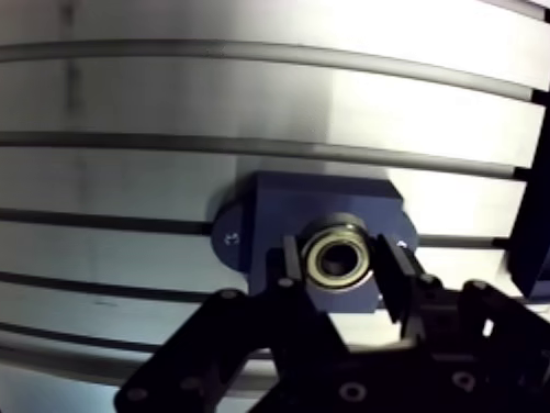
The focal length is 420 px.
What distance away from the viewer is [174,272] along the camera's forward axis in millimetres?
249

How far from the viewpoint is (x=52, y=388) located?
278mm

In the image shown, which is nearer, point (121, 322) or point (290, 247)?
point (290, 247)

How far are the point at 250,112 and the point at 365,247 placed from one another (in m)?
0.088

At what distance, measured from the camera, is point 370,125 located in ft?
0.705

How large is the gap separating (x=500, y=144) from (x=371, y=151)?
0.080 meters

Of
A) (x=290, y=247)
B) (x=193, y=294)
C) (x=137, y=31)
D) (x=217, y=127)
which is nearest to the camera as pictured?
(x=290, y=247)

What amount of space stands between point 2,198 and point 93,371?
146 mm

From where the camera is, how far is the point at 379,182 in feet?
0.727

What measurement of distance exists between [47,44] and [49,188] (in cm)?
8.3

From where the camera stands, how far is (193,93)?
20.3 cm

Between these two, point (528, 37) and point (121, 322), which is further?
point (121, 322)

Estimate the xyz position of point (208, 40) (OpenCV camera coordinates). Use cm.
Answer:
(-3.3, -8.3, 19.8)

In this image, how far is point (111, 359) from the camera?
28.1 centimetres

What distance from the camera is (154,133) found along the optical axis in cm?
21.1

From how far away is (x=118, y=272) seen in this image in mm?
248

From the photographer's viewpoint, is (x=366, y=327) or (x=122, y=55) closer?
(x=122, y=55)

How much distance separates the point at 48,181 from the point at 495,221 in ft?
0.902

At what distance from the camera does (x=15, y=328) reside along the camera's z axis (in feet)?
0.890

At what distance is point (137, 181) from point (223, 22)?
0.317ft

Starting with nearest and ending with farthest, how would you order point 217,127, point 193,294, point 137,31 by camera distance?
point 137,31
point 217,127
point 193,294

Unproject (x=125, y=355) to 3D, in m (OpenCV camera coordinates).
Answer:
(-0.108, 0.108, 0.279)

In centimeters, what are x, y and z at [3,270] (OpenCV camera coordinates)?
(-18.7, 4.4, 24.5)
